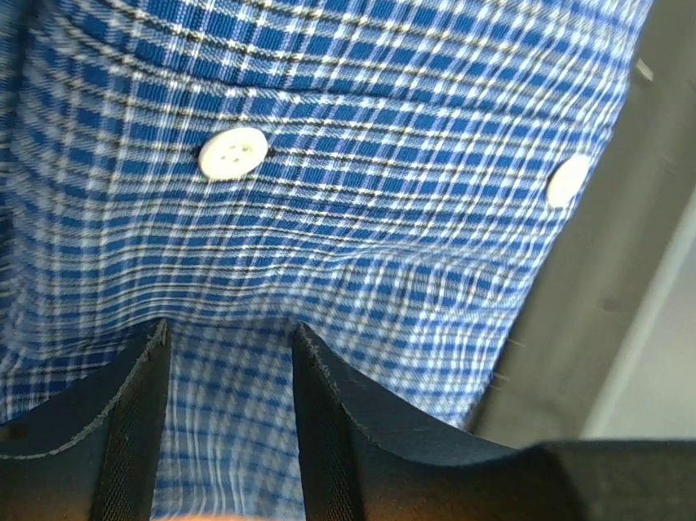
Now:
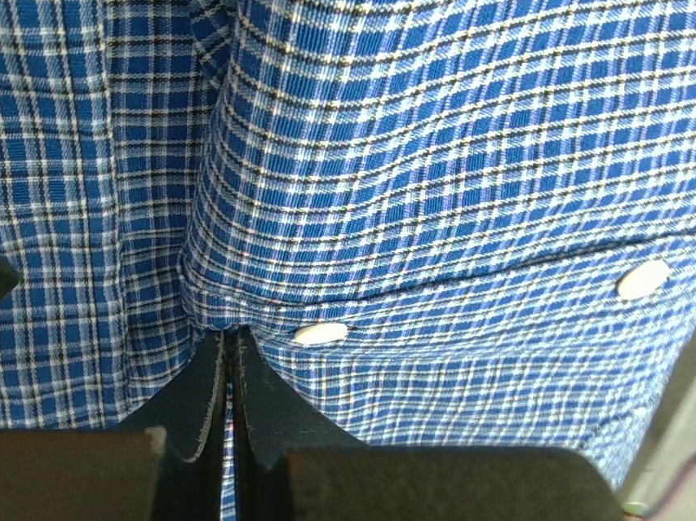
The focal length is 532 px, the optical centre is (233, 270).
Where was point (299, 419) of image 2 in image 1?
on the gripper
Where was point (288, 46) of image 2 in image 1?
out of view
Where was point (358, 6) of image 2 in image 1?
out of view
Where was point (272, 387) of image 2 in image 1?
on the gripper
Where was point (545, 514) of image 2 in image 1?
on the gripper
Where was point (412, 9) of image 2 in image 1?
out of view
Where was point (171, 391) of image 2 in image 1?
on the gripper
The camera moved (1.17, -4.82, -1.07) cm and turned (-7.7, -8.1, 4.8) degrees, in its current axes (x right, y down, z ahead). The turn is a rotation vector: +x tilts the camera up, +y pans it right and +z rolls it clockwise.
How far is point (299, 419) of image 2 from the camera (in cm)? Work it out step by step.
In image 1: it moves with the camera, so can't triangulate
Depth ≈ 8.3 cm
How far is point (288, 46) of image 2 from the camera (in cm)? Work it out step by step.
In image 1: out of view, so can't triangulate
Depth ≈ 9.7 cm
